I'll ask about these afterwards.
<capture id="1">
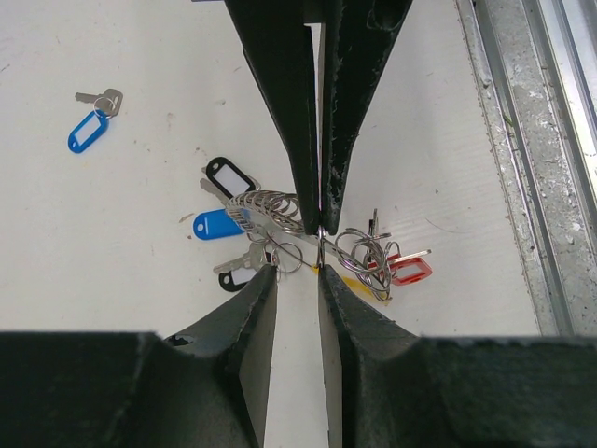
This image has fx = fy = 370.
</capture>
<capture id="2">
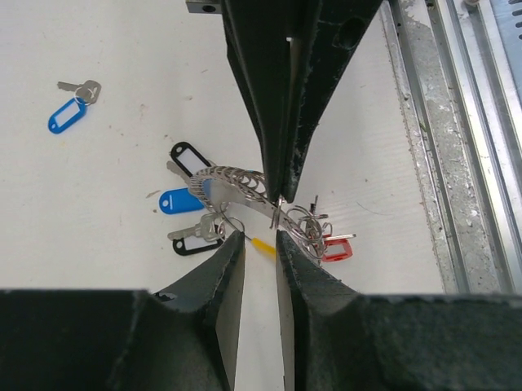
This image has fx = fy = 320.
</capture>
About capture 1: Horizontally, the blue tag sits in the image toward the left.
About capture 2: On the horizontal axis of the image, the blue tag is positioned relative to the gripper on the left.
